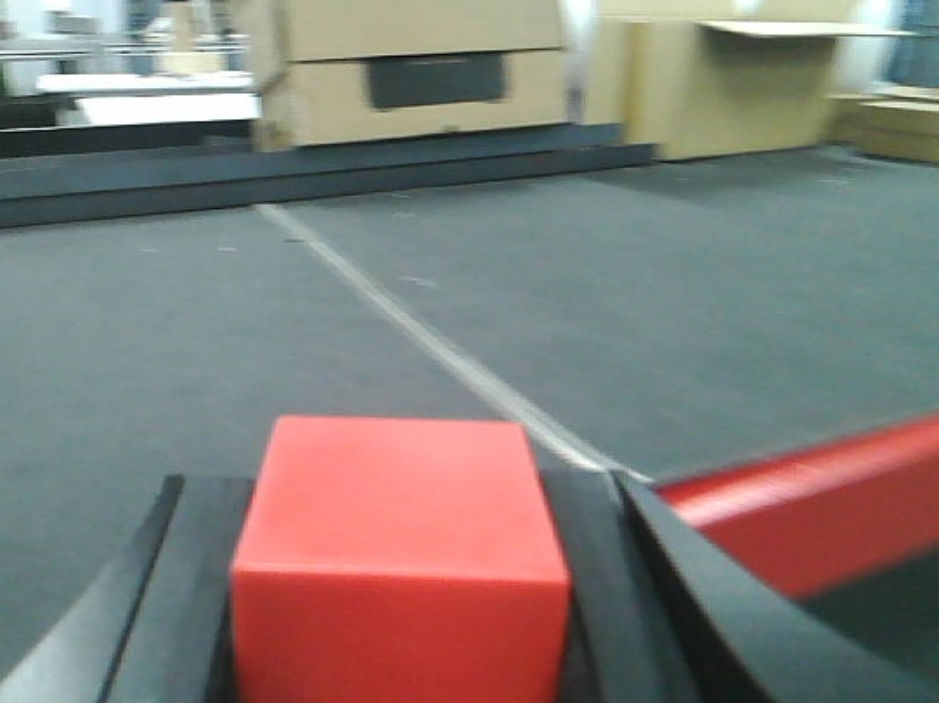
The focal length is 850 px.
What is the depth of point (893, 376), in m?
0.726
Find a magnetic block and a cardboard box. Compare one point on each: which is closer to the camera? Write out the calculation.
Magnetic block: at (402, 577), depth ≈ 8.3 cm
Cardboard box: at (362, 52), depth ≈ 124.5 cm
Comparison: 8.3 < 124.5
Closer: magnetic block
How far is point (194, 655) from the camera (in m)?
0.078
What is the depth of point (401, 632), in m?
0.085
